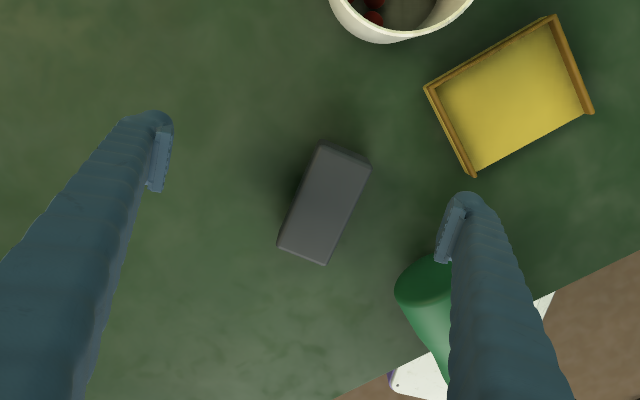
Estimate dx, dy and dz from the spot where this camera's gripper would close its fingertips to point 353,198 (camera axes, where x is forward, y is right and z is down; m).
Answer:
(0.023, 0.033, 0.010)

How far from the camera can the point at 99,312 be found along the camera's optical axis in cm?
10.0

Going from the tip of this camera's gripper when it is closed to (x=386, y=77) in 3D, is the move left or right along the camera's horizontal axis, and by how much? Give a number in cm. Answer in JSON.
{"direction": "right", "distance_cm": 5.9}

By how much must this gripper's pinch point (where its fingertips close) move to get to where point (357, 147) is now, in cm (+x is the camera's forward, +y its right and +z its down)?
(4.6, 3.8, -3.1)

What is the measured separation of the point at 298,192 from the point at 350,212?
0.042 metres

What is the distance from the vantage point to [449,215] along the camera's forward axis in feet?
0.877

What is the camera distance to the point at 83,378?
0.085 m

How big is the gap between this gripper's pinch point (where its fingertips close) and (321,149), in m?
0.030

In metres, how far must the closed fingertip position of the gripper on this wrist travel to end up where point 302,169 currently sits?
0.053

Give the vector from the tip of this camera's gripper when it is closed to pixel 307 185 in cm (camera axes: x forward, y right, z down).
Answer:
(2.0, -0.2, 0.0)

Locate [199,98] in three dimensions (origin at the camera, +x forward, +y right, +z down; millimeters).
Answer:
(337, -94, -79)

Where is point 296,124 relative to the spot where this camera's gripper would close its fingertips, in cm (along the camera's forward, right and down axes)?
(4.1, -1.1, -4.9)

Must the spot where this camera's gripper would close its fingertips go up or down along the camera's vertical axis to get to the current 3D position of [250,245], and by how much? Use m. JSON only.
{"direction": "down", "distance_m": 0.050}

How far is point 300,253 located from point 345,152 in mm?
86

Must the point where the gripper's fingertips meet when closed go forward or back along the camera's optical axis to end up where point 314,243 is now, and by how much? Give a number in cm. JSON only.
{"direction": "forward", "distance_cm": 3.3}

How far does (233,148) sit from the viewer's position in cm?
34.9

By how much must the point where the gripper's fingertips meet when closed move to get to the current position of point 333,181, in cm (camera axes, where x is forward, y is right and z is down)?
(1.9, 1.7, -0.3)

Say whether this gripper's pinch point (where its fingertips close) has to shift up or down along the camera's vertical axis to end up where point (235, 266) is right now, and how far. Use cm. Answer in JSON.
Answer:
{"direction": "down", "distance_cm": 6.9}

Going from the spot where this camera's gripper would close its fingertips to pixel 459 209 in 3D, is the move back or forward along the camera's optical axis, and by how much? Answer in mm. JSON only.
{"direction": "back", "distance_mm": 40}

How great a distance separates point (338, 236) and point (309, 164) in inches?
2.37
